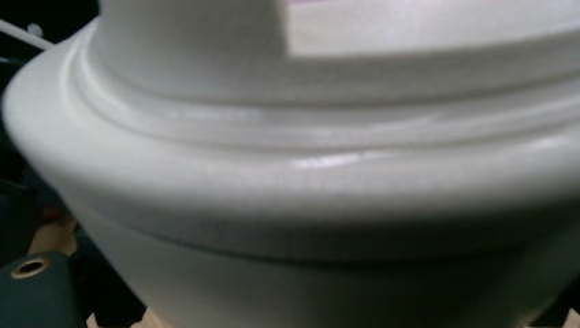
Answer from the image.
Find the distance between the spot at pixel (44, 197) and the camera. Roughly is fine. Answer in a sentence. The scene depth at the spot at pixel (44, 197) is 6 in.
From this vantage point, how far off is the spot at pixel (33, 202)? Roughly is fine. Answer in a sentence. The range from the camera to the spot at pixel (33, 202) is 6 in.
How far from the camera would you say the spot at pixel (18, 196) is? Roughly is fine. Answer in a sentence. The spot at pixel (18, 196) appears at a camera distance of 6 in.
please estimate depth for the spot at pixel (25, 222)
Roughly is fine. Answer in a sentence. The estimated depth of the spot at pixel (25, 222) from the camera is 6 in.
